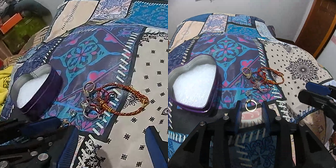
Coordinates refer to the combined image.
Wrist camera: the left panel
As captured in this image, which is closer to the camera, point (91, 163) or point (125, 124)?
point (91, 163)

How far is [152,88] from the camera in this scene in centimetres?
18.1

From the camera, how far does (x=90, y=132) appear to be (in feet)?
0.555

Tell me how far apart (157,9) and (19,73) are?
0.527m

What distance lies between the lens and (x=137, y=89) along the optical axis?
191 mm

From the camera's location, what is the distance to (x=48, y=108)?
0.232m

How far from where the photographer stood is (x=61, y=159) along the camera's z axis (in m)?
0.074

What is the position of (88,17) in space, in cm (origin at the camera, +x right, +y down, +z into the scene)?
(1.2, -29.4, 59.2)

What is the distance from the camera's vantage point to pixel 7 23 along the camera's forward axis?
1375 millimetres

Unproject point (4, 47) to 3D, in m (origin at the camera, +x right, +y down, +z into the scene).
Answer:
(-1.108, -0.507, 1.712)

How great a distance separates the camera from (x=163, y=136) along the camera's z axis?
0.117 m

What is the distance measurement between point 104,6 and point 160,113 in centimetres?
59.0

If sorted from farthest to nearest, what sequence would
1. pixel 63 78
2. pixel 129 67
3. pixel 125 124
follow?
pixel 63 78
pixel 129 67
pixel 125 124

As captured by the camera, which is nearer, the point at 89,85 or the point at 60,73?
the point at 89,85

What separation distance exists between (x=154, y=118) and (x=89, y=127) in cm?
8.1

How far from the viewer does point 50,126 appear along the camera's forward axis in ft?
0.635

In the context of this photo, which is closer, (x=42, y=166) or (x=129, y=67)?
(x=42, y=166)

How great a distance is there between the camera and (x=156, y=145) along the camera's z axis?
0.083 metres

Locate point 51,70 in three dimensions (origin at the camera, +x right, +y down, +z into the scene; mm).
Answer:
(-56, -24, 242)

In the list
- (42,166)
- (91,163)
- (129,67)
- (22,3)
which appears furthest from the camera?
(22,3)

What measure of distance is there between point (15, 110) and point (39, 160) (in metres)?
0.224

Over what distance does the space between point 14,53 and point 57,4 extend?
0.868 metres
